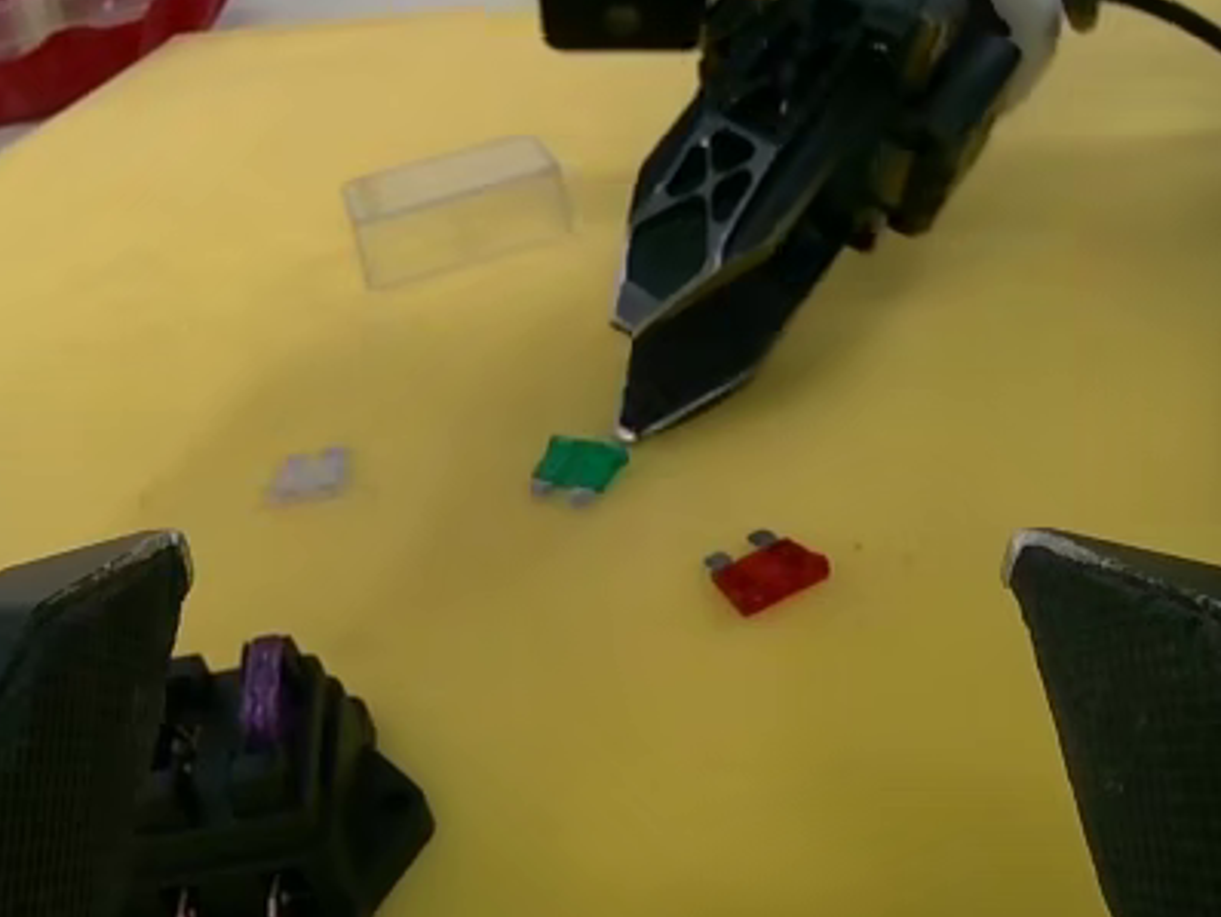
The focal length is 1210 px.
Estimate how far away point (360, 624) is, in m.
0.233
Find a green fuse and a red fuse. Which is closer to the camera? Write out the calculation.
Green fuse: at (578, 464), depth ≈ 25.8 cm
Red fuse: at (780, 568), depth ≈ 21.7 cm
Depths: 21.7 < 25.8
Closer: red fuse
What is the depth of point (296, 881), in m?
0.173
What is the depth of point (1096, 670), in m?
0.088
